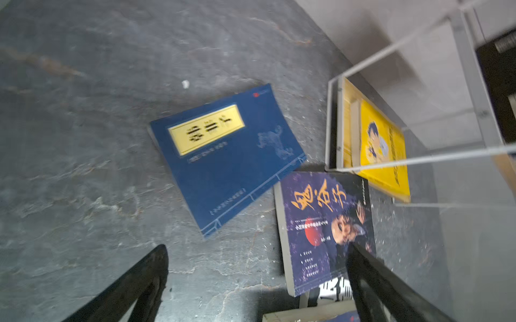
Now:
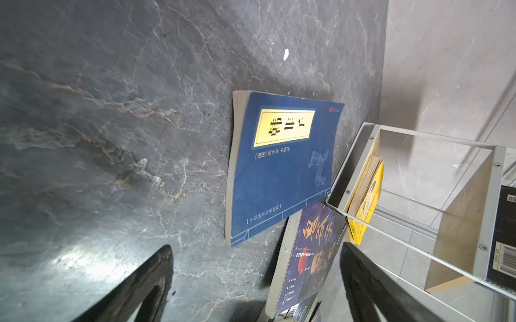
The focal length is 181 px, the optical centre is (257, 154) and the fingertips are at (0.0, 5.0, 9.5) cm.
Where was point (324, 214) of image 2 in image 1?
[318, 180]
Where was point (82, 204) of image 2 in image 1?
[68, 237]
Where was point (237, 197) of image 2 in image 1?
[189, 197]
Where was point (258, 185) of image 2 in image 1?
[207, 182]
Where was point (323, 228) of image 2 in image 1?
[328, 193]
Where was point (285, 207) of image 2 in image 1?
[251, 189]
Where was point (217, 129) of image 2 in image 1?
[149, 158]
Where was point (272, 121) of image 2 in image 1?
[188, 131]
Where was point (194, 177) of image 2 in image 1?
[145, 196]
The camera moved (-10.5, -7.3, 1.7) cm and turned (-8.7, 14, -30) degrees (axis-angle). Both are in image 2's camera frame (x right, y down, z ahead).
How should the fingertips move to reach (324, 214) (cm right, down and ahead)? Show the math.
In image 1: (318, 180)
Lens distortion: small
Corrected for the turn = (318, 180) rotated by (8.7, -14, 30) degrees = (260, 167)
Parallax in x = 260 - 324 = -64 px
Pixels from centre = 260 - 257 = 3 px
Depth = (focal length * move right - pixels from centre * move ahead) / parallax = (181 * (-10.5) - 3 * 1.7) / (-64) = (-1900.5 - 5.1) / (-64) = -1905.6 / (-64) = 29.8 cm
Right of the camera ~ 11.1 cm
Down from the camera ~ 9.3 cm
Offset = (right, down, depth) - fingertips = (11.1, 9.3, 29.8) - (0.0, 5.0, 9.5) = (11.1, 4.3, 20.3) cm
Would the fingertips close on that exact spot? no
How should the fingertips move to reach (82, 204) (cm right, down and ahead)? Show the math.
In image 1: (68, 237)
Lens distortion: small
Corrected for the turn = (68, 237) rotated by (8.7, -14, 30) degrees = (-72, 76)
Parallax in x = -72 - 82 = -154 px
Pixels from centre = -72 - 257 = -329 px
Depth = (focal length * move right - pixels from centre * move ahead) / parallax = (181 * (-10.5) - (-329) * 1.7) / (-154) = (-1900.5 - (-559.3)) / (-154) = -1341.2 / (-154) = 8.7 cm
Right of the camera = (x - centre x) * depth / focal length = (82 - 257) * 8.7 / 181 = -8.4 cm
Down from the camera = (y - centre y) * depth / focal length = (204 - 154) * 8.7 / 181 = 2.4 cm
Offset = (right, down, depth) - fingertips = (-8.4, 2.4, 8.7) - (0.0, 5.0, 9.5) = (-8.4, -2.6, -0.8) cm
Would the fingertips close on that exact spot? no
